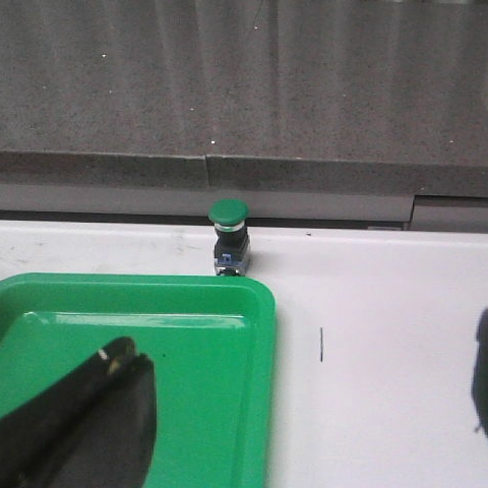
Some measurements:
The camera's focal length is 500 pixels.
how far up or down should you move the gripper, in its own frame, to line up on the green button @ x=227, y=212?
down 3.1 in
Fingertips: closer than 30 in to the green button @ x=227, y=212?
yes
